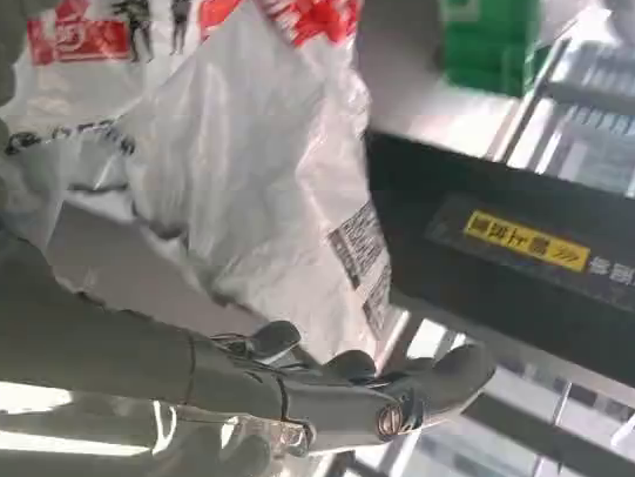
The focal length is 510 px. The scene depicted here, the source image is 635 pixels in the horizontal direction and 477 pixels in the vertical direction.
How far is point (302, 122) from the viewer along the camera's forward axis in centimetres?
21.8

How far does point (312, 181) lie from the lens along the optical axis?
0.23 meters

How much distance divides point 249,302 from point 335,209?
0.06 meters

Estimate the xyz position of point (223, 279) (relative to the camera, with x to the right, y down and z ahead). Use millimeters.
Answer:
(-43, 19, 242)

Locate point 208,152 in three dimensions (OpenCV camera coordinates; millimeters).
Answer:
(-47, -38, 224)

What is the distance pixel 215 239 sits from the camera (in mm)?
239

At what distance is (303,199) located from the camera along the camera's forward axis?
22.5 cm

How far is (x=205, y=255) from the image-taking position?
0.794 feet

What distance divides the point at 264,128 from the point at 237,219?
1.69 inches

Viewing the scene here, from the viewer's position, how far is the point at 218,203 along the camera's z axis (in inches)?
9.20

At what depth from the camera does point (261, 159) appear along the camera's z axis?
225 mm

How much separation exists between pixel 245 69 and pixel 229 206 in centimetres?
6.0

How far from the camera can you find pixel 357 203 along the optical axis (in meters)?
0.24

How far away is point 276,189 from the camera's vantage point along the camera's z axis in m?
0.23

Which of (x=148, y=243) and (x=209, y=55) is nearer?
(x=209, y=55)

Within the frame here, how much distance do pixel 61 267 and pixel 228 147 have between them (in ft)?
0.36

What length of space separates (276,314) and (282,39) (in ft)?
0.40

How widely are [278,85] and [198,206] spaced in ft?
0.21

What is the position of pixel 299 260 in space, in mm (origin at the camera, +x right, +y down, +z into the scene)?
(-8, 10, 236)
